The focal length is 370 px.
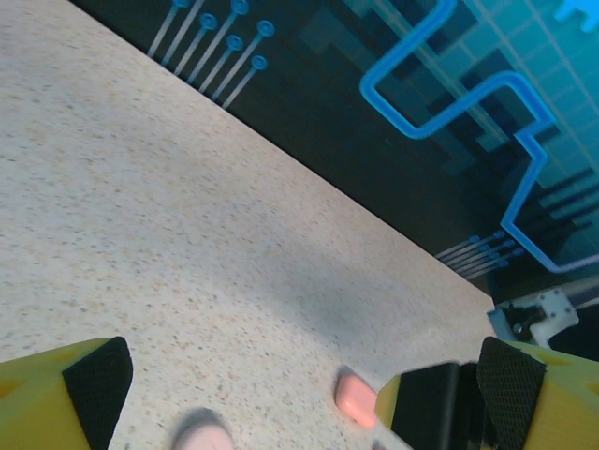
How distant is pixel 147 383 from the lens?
0.29 meters

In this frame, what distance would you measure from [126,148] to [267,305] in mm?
222

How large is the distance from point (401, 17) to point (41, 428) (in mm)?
464

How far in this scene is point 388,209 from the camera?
643 mm

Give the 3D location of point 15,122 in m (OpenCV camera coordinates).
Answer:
(-0.246, -0.088, 0.312)

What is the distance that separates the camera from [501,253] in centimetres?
71.4

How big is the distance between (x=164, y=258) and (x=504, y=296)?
782 millimetres

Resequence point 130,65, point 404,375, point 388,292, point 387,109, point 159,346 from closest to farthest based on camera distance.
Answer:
point 404,375, point 159,346, point 130,65, point 387,109, point 388,292

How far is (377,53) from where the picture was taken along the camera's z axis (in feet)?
1.44

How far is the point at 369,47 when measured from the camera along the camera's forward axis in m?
0.43

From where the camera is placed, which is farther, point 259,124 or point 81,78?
point 259,124

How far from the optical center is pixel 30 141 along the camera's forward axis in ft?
1.03

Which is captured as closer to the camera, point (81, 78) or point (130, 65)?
point (81, 78)

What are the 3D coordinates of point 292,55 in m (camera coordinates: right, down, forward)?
(-0.009, -0.208, 0.449)

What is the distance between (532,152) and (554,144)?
2.9 centimetres

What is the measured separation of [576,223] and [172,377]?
0.69 meters

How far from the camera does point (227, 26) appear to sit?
0.43m

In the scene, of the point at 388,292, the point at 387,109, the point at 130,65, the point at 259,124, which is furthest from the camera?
the point at 388,292

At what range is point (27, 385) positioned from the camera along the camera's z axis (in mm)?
65

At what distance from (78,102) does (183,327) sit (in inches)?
9.72

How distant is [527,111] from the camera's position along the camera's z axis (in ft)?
1.58

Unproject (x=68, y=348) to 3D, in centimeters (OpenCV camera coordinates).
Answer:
(-5.2, 2.8, 8.1)
